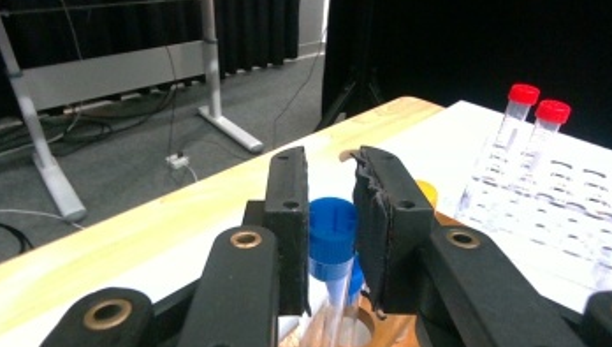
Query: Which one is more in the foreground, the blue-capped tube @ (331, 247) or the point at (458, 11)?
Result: The blue-capped tube @ (331, 247) sits closer.
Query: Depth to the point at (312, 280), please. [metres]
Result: It's roughly 0.096 m from the lens.
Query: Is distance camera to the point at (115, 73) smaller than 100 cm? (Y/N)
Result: N
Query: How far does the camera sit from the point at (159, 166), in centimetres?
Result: It's about 152.8 cm away.
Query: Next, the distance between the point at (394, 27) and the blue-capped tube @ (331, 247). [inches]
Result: About 56.6 in, straight-line.
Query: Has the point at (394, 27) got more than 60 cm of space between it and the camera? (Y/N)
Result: Y
